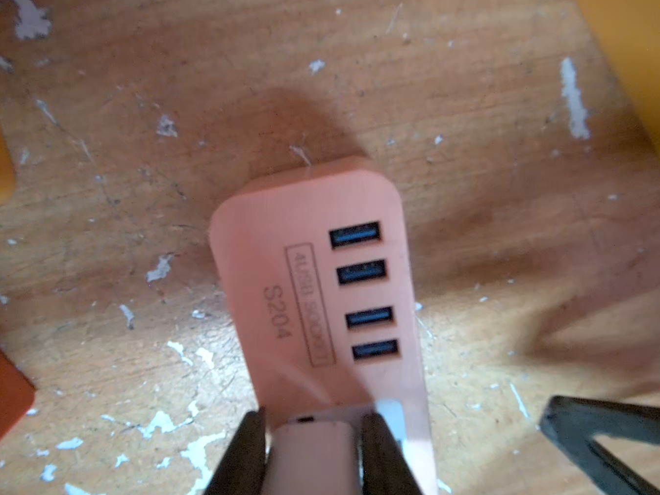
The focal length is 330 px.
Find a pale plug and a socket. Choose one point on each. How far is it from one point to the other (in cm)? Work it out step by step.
Pale plug: pixel (311, 465), depth ≈ 7.4 cm
Socket: pixel (323, 284), depth ≈ 8.1 cm
Offset across the image ≈ 3.8 cm
Depth offset = 8.1 − 7.4 = 0.7 cm
Total distance = √(offset across the image² + depth offset²) = √(3.8² + 0.7²) = 3.9 cm
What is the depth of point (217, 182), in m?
0.11
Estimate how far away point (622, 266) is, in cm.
13.3
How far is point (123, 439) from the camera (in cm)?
12.9
